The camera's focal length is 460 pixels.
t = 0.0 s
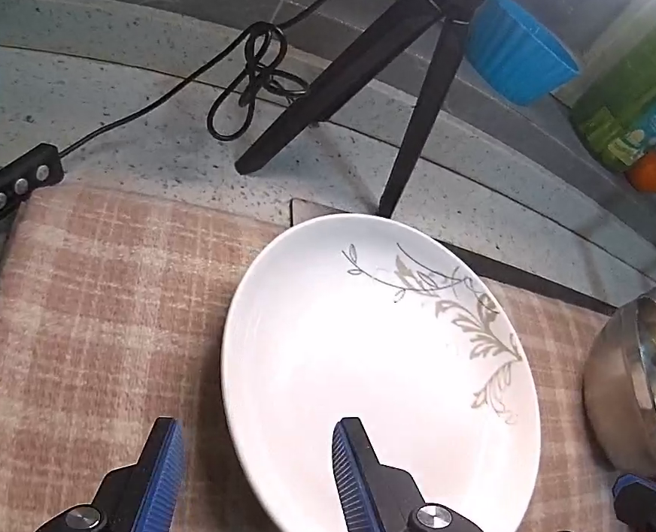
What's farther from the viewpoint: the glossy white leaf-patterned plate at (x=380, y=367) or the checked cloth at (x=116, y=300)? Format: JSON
{"estimate": "glossy white leaf-patterned plate"}
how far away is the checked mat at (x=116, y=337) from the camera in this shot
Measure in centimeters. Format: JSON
{"estimate_cm": 17.1}
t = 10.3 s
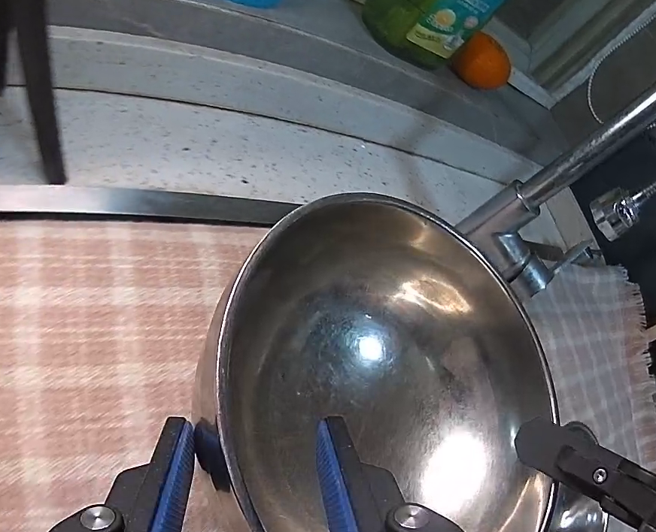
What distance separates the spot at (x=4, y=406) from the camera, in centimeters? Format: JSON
{"estimate_cm": 14.8}
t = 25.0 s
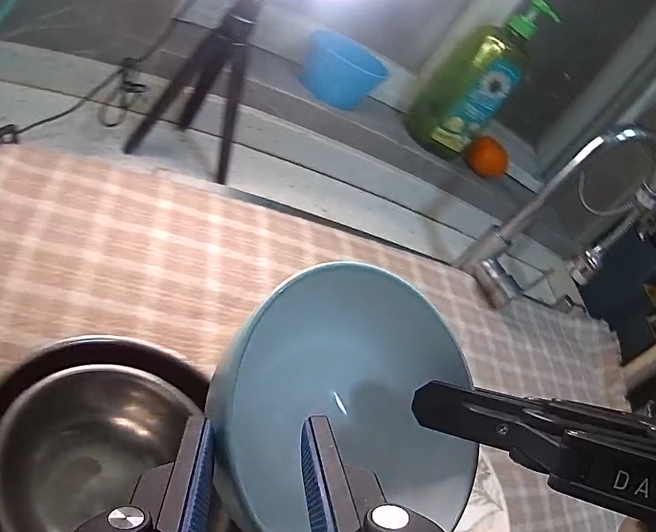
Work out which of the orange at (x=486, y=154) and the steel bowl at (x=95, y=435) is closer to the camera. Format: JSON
{"estimate": "steel bowl"}
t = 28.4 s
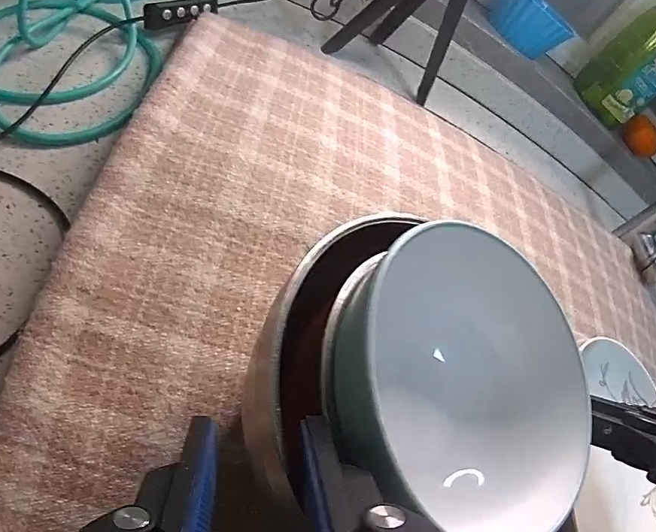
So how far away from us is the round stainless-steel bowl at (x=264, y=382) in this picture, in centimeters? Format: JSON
{"estimate_cm": 12.8}
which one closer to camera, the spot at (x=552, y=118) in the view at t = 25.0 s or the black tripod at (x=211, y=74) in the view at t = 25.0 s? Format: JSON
{"estimate": "black tripod at (x=211, y=74) in the view at t = 25.0 s"}
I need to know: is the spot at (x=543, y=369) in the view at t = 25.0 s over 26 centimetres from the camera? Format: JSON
{"estimate": true}
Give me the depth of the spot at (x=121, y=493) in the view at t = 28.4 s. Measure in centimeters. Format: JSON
{"estimate_cm": 14.3}
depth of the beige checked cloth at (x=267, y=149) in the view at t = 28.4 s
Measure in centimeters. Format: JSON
{"estimate_cm": 26.2}
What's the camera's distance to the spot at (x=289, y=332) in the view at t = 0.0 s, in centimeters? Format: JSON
{"estimate_cm": 20.3}
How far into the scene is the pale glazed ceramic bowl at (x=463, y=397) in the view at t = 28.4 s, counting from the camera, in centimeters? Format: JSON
{"estimate_cm": 14.6}
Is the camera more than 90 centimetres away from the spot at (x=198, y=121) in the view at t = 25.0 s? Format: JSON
{"estimate": false}
